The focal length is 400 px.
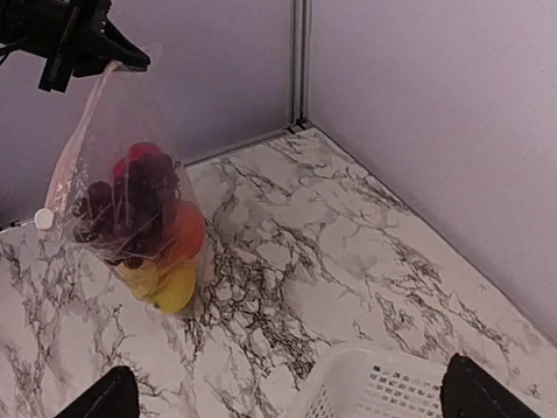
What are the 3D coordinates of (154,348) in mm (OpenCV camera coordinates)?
(-156, 177, 472)

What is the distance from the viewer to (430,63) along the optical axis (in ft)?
1.73

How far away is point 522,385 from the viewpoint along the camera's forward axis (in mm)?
412

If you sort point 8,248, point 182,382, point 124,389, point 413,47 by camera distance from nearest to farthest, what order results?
point 124,389 → point 182,382 → point 413,47 → point 8,248

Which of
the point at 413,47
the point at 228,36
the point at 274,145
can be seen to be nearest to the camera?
the point at 413,47

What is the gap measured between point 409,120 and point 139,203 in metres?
0.44

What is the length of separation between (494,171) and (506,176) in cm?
2.0

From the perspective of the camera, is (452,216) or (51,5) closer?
(51,5)

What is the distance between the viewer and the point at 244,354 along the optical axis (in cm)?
46.9

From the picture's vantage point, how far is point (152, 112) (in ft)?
1.28

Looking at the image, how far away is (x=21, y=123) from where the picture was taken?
0.60 m

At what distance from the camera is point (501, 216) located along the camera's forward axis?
0.50 meters

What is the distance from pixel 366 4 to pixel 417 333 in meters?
0.51

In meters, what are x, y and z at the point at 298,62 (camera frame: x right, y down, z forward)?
(0.042, -0.303, 0.798)

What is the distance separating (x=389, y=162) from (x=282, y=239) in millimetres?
240

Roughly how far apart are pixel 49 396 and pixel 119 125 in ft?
1.13

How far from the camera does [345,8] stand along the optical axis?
639 millimetres

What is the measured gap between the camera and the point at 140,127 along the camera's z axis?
37.1cm

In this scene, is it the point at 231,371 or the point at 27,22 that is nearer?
the point at 27,22

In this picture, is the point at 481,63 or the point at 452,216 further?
the point at 452,216

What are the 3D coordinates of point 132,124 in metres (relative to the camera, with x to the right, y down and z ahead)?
(-0.140, -0.080, 0.362)

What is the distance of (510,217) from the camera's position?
1.599 ft

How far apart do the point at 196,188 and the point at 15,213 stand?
384 millimetres
